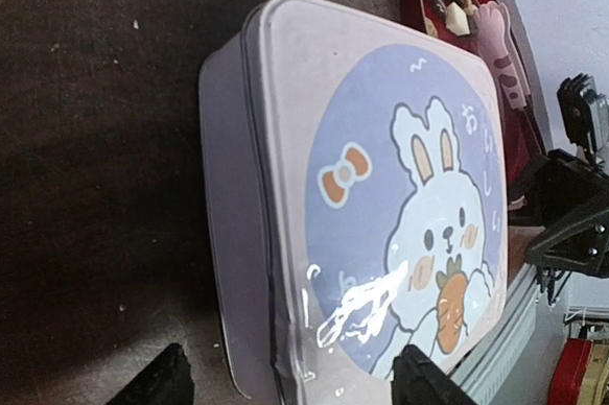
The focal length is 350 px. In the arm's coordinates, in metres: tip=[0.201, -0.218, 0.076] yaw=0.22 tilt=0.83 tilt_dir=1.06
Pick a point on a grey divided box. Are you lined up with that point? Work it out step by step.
Grey divided box: at (353, 140)
Spot straight below the gripper: (203, 317)
Gap right in the picture ≈ 0.030 m
Gap up in the picture ≈ 0.072 m
Picture right, in the arm's axes = (cos(yaw), sin(yaw)) = (cos(0.22), sin(0.22)) = (0.976, 0.218)
Picture up, in the arm's axes = (-sin(yaw), cos(yaw)) = (-0.218, 0.976)
Move = gap right × picture right + gap up × picture up = 0.030 × (0.976, 0.218) + 0.072 × (-0.218, 0.976) = (0.014, 0.077) m
New position = tip + move = (0.201, -0.218) + (0.014, 0.077) = (0.215, -0.141) m
Distance to move = √(0.014² + 0.077²) = 0.078 m
Lined up (within 0.02 m)? 0.078 ≥ 0.02, so no
